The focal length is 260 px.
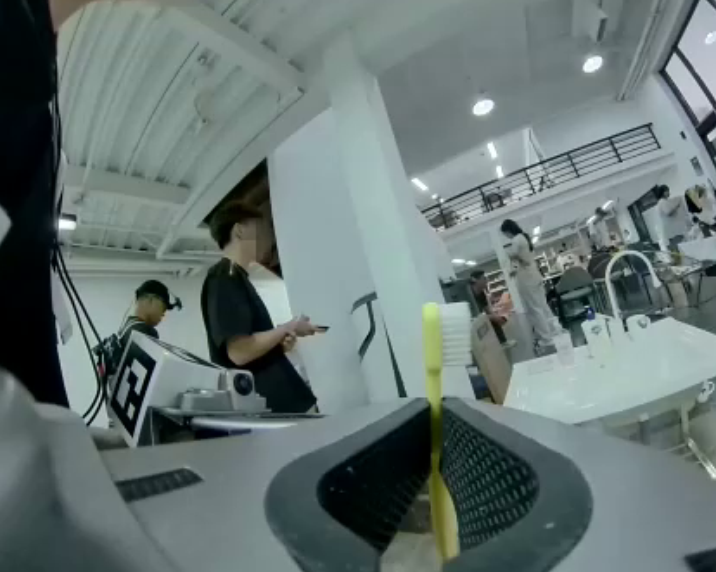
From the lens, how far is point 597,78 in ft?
12.02

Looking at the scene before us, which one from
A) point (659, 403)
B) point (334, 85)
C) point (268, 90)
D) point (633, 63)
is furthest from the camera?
point (633, 63)

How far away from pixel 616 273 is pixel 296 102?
12.780 ft

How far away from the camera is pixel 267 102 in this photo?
1.69m

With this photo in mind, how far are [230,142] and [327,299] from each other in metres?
1.48

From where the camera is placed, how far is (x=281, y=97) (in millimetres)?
1591

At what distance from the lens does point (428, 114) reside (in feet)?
19.44

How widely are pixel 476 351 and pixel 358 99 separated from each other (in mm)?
1531

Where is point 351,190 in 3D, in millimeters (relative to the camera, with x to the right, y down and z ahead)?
(-42, -450, 1232)

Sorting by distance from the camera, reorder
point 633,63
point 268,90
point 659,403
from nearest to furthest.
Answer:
point 659,403 < point 268,90 < point 633,63

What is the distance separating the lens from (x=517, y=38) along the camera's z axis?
11.398 feet

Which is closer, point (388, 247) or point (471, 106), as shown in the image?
point (388, 247)

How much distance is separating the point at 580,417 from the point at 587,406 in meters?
0.04

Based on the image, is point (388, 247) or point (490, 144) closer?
point (388, 247)

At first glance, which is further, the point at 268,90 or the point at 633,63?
the point at 633,63

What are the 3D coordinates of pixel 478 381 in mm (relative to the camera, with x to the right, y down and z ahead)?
(658, 559, 1342)

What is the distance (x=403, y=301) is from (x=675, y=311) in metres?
2.79

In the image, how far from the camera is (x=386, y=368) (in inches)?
68.64

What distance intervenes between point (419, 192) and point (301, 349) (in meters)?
7.72

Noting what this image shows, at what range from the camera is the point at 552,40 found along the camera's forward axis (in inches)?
126.89

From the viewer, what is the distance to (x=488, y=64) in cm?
428.7

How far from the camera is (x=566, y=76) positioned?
4021 millimetres

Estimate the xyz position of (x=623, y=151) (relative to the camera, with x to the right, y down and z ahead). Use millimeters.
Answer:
(6427, -3529, 3893)
